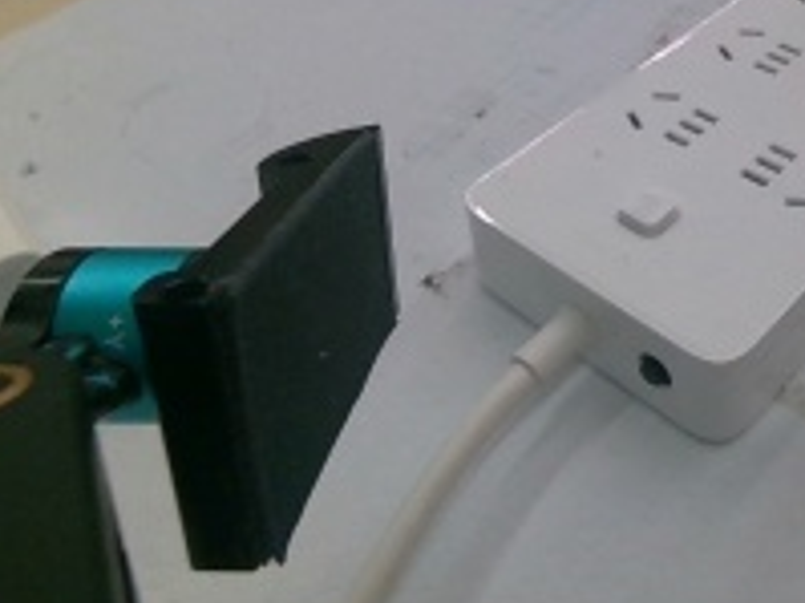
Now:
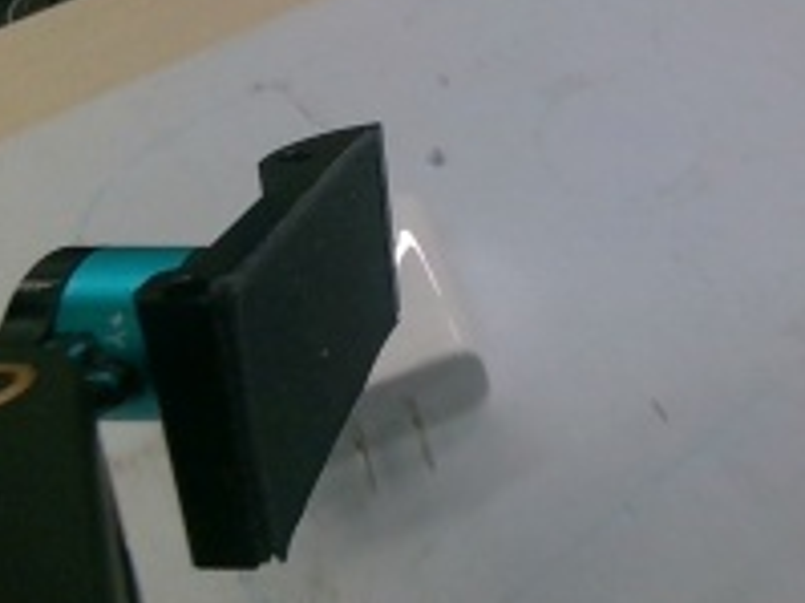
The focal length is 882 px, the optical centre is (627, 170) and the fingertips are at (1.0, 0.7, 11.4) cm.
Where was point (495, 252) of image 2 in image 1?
[81, 216]
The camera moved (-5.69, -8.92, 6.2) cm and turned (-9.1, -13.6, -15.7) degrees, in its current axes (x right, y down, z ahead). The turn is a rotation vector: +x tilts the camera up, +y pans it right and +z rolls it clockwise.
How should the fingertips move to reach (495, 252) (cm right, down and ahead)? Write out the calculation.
Same point in image 1: (81, 216)
Lens distortion: small
Corrected for the turn = (81, 216) rotated by (9.1, 13.6, 15.7) degrees = (355, -30)
Disparity in y = -30 − 252 = -282 px
Pixels from centre = -30 − 170 = -200 px
Depth = (focal length × move down − pixels from centre × move ahead) ÷ disparity = (882 × (-8.92) − (-200) × 6.2) ÷ (-282) = (-7867.44 − (-1240)) ÷ (-282) = -6627.44 ÷ (-282) = 23.5 cm
Right of the camera = (x − centre x) × depth ÷ focal length = (495 − 627) × 23.5 ÷ 882 = -3.5 cm
Down from the camera = (y − centre y) × depth ÷ focal length = (252 − 170) × 23.5 ÷ 882 = 2.2 cm
From the fingertips = (right, down, depth) − fingertips = (-3.5, 2.2, 23.5) − (1.0, 0.7, 11.4) = (-4.5, 1.5, 12.1) cm
Between the fingers? no
